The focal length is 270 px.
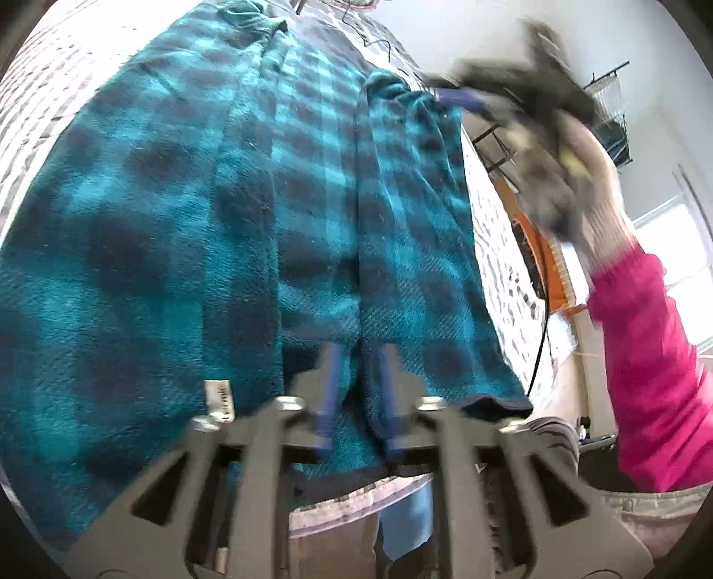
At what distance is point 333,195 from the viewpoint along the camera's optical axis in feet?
0.629

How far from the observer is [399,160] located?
0.836 feet

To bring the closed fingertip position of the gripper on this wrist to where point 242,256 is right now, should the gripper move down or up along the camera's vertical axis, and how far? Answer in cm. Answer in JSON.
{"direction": "up", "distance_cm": 4.7}

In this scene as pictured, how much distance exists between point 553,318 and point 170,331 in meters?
2.500

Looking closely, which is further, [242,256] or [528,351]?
[528,351]

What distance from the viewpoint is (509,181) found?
6.364 ft

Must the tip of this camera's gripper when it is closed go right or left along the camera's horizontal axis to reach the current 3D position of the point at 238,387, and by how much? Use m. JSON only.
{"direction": "left", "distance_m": 0.051}

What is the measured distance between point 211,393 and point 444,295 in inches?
6.65

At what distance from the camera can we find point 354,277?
175 millimetres

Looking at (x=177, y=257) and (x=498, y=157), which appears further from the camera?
(x=498, y=157)

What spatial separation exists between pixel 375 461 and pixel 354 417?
0.103ft

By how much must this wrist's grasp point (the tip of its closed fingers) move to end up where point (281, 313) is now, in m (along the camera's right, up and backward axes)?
(-0.039, 0.020, -0.004)

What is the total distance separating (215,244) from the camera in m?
0.107

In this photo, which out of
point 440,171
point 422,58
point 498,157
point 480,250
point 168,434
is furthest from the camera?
point 498,157

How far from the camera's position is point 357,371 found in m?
0.149

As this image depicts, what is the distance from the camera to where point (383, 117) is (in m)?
0.285

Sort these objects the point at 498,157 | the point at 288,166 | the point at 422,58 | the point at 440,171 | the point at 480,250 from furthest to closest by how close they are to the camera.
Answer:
the point at 498,157 > the point at 422,58 > the point at 480,250 > the point at 440,171 > the point at 288,166

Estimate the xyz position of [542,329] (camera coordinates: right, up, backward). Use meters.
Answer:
(0.353, -0.087, -0.436)

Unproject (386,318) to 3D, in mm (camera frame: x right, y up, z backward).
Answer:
(16, -21, -165)

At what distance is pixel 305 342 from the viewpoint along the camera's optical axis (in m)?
0.134

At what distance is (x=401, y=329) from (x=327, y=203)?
99mm

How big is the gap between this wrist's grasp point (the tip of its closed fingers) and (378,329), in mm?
32

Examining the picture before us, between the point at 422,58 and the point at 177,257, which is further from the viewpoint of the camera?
the point at 422,58

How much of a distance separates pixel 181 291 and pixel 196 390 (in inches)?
1.60

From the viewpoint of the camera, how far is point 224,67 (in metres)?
0.149

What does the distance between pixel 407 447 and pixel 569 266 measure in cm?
205.3

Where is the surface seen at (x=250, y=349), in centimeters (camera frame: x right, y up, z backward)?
(-4.6, -2.8, -10.8)
